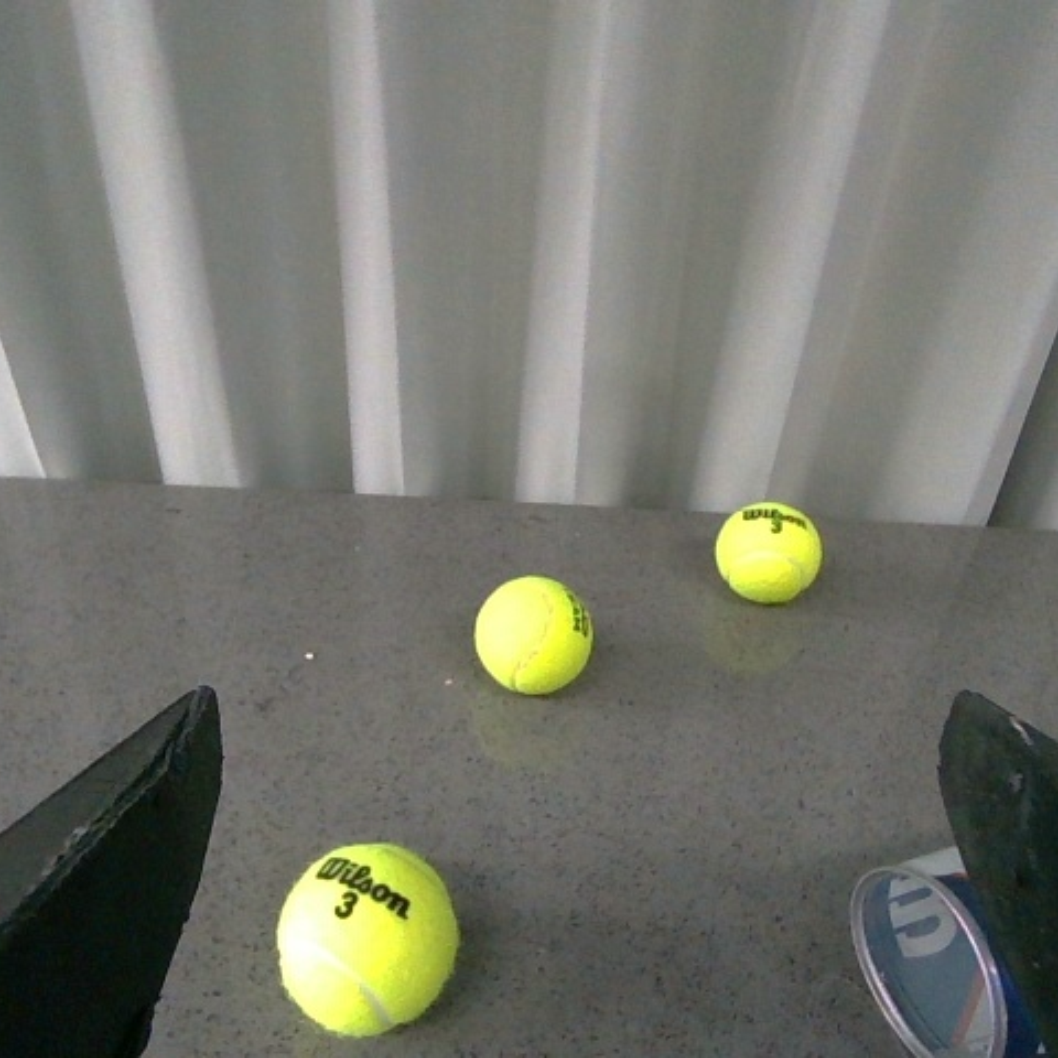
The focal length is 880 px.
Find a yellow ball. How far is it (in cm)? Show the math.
Pixel: (369, 931)
Edges: (278, 940), (457, 940)
Size in pixels = 457 - 278 = 179 px
Actual size: about 6.6 cm
Depth = focal length * actual size / size in pixels = 880 * 6.6 / 179 = 32.4 cm
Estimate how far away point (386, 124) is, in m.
0.551
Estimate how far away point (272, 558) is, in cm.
62.1
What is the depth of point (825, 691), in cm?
53.1
